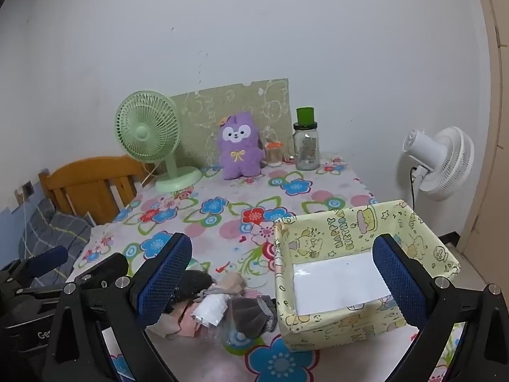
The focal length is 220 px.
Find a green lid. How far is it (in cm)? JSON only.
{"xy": [306, 117], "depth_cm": 61.5}
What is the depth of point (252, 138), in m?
0.678
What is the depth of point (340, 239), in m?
0.301
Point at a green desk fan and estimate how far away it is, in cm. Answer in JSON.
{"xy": [146, 125], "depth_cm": 49.7}
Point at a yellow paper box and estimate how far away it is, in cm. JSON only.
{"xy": [347, 231], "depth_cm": 29.9}
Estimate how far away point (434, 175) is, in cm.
64.0
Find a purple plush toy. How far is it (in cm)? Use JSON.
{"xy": [237, 138], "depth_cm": 66.1}
